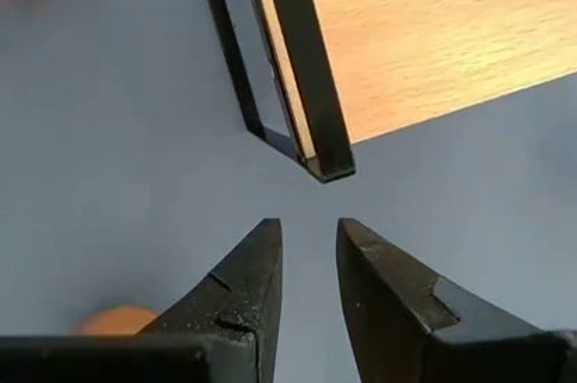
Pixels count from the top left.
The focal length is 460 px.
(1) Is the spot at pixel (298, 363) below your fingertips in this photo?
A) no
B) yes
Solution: B
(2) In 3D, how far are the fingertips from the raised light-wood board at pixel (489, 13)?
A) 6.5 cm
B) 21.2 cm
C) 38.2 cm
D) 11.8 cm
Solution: D
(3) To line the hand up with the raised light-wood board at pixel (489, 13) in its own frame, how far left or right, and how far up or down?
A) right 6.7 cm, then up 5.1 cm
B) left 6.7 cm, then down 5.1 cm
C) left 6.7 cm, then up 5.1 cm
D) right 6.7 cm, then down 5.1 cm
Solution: A
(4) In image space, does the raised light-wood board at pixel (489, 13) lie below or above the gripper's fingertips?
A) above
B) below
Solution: A
